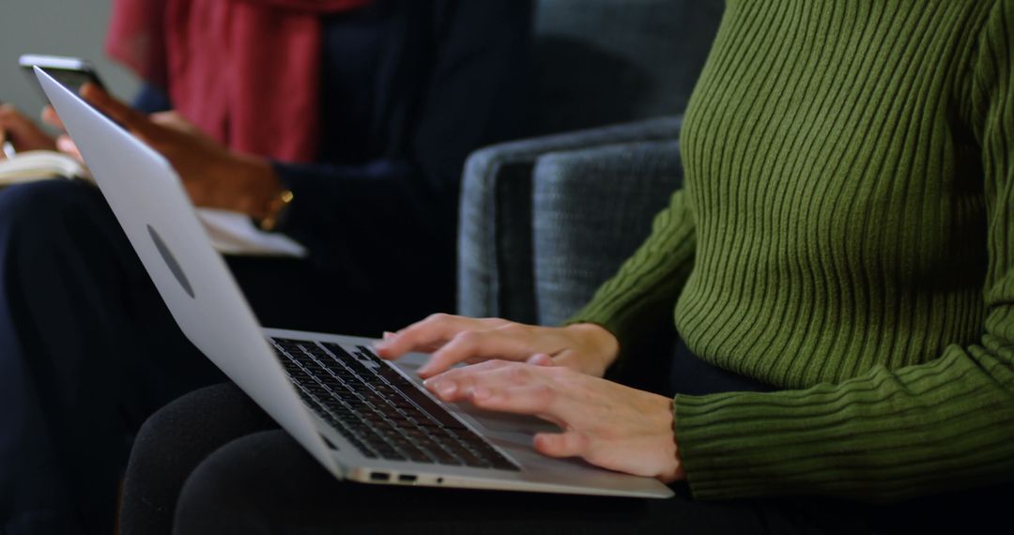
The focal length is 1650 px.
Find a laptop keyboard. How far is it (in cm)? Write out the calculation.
Pixel: (380, 408)
Endpoints: (268, 340), (518, 469)
Span in the image = sqrt((518 - 268)**2 + (469 - 340)**2) = 281 px
Actual span ~ 18.5 cm
Distance = focal length * actual span / span in the image = 1650 * 18.5 / 281 = 108.6 cm
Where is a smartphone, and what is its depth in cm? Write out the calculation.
Pixel: (60, 71)
Endpoints: (18, 63), (101, 81)
Span in the image = sqrt((101 - 18)**2 + (81 - 63)**2) = 85 px
Actual span ~ 8.7 cm
Distance = focal length * actual span / span in the image = 1650 * 8.7 / 85 = 168.9 cm
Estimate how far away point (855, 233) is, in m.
1.121
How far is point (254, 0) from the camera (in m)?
2.143
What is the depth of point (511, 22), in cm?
197.2
